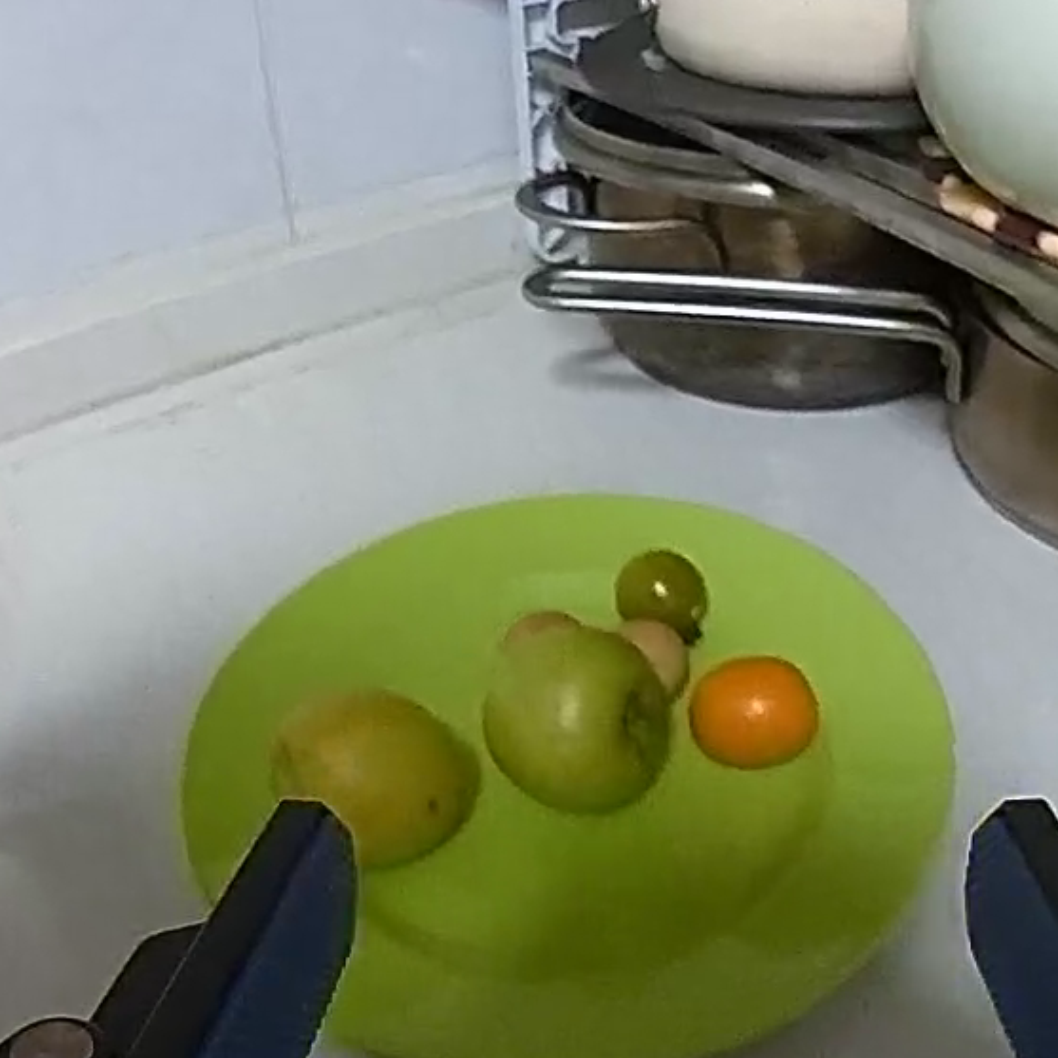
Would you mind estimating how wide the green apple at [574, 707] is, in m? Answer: 0.050 meters.
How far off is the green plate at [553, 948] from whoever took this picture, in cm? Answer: 27.8 centimeters.
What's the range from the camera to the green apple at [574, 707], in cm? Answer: 29.6 centimeters.
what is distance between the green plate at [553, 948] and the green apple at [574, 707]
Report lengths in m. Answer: 0.062 meters.
